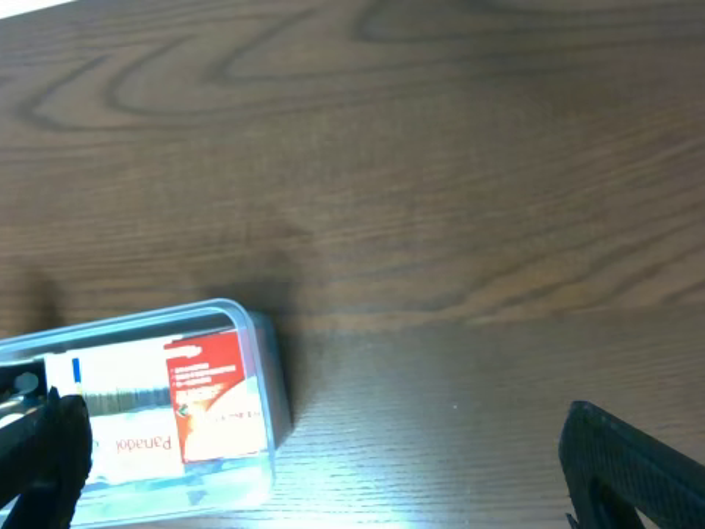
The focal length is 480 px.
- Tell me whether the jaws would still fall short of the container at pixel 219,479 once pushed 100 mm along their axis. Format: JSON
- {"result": true}
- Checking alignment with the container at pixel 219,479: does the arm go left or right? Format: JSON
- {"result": "left"}
